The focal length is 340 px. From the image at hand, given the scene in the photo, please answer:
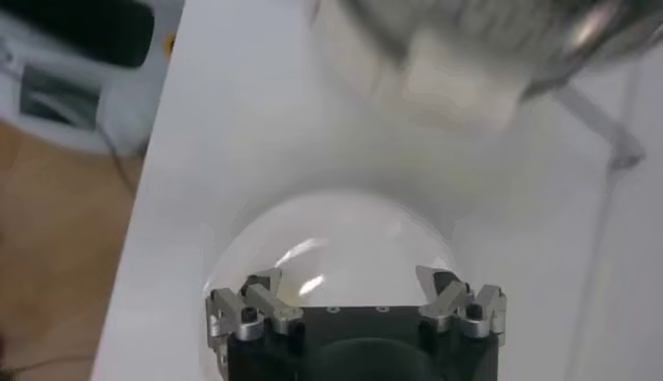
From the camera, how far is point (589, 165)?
460 mm

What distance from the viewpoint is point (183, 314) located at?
1.227 ft

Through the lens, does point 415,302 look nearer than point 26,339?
Yes

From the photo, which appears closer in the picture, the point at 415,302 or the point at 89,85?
the point at 415,302

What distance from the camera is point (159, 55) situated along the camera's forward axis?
852 millimetres

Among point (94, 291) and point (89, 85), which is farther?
point (94, 291)

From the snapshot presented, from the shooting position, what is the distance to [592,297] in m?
0.460

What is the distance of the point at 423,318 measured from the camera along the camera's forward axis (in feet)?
0.505

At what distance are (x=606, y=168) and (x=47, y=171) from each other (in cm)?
131.7

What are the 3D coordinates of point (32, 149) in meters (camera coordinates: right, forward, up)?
(-0.873, 0.983, 0.130)

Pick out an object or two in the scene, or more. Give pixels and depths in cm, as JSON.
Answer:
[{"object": "plate", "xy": [332, 238], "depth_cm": 39.6}]

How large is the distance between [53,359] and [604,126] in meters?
1.426

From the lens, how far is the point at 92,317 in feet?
3.323

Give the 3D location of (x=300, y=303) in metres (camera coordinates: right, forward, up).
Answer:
(-0.039, 0.392, -0.125)

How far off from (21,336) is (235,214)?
1.067 m

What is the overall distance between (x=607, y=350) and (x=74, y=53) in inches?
47.11

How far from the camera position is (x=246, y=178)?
0.385 meters

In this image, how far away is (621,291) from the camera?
466mm
